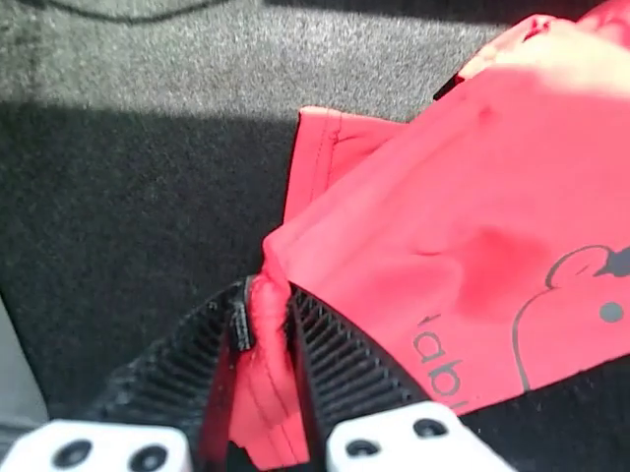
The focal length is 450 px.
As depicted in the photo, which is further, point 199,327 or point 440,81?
point 440,81

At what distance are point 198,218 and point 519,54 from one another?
14.2 centimetres

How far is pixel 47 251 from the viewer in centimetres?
19.1

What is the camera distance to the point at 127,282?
19.2cm

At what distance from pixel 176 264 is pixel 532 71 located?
16.1 cm

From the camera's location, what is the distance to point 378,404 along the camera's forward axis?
87 millimetres

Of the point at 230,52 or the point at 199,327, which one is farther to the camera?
the point at 230,52

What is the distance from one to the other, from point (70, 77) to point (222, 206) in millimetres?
80

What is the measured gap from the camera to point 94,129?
0.18 m

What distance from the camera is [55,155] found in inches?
7.35

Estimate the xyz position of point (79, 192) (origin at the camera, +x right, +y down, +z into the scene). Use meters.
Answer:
(-0.094, -0.016, 0.188)

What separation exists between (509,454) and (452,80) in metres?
0.17

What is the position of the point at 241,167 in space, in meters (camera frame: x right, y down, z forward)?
(-0.026, -0.026, 0.187)

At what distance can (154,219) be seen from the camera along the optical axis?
190 mm

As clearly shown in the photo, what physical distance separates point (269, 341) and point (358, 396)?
1.82 inches

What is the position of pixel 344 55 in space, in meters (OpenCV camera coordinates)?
(0.016, -0.070, 0.179)

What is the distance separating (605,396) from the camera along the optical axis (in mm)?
201

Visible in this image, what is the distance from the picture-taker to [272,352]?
131 mm

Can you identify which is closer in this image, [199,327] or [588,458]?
[199,327]

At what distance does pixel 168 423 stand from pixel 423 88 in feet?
0.51

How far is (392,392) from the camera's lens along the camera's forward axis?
0.09 meters
